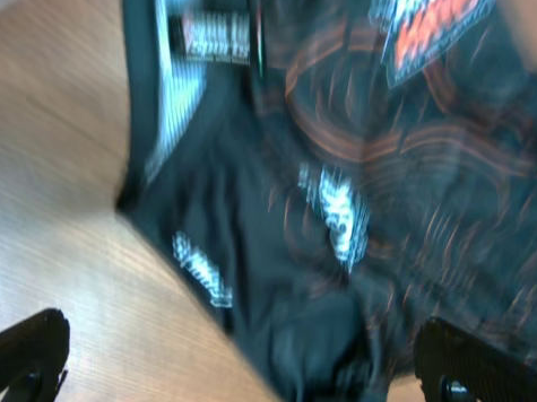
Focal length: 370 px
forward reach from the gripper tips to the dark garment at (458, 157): 203 mm
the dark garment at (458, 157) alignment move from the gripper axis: right 170 mm / down 25 mm
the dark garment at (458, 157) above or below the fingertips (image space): above
